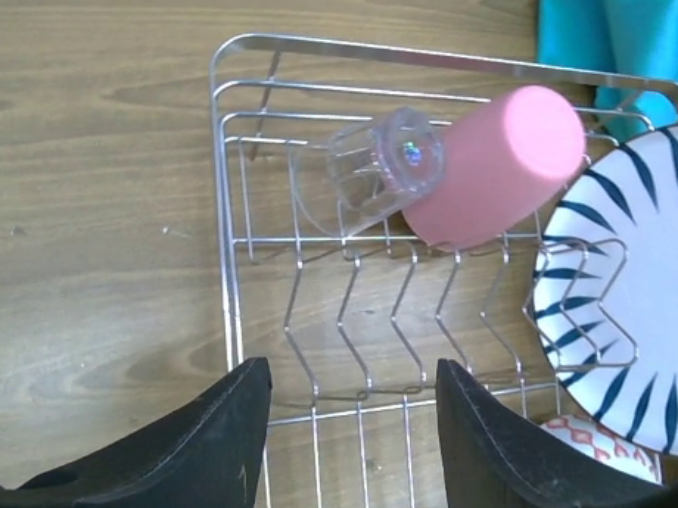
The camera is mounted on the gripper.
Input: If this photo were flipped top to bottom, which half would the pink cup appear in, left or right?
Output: Right
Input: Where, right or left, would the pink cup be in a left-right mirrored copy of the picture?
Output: Left
